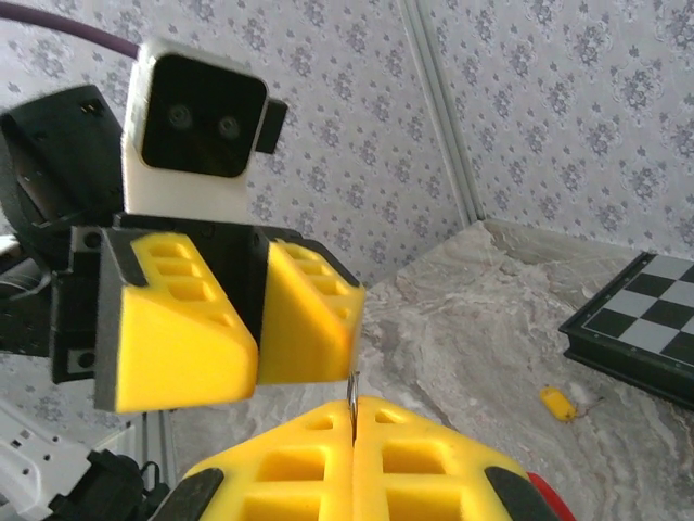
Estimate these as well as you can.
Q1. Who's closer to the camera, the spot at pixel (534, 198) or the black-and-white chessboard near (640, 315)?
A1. The black-and-white chessboard near (640, 315).

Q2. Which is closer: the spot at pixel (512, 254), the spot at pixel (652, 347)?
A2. The spot at pixel (652, 347).

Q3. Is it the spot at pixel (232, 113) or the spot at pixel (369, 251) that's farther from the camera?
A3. The spot at pixel (369, 251).

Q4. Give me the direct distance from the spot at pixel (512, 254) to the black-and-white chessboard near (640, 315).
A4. About 0.291 metres.

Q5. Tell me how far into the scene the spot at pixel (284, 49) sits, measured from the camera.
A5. About 0.712 metres.

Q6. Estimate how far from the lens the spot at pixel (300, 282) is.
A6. About 0.144 metres.

